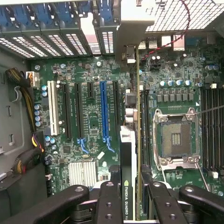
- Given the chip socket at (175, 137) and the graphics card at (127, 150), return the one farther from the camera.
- The chip socket, it's more distant.
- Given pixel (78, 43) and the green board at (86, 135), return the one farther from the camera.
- The green board at (86, 135), it's more distant.
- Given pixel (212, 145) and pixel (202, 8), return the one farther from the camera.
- Pixel (212, 145), it's more distant.
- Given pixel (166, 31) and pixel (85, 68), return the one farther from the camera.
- Pixel (85, 68), it's more distant.
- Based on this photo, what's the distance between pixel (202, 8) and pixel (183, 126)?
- Roughly 17.2cm in a straight line.
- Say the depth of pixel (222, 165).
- It's 29.8cm away.
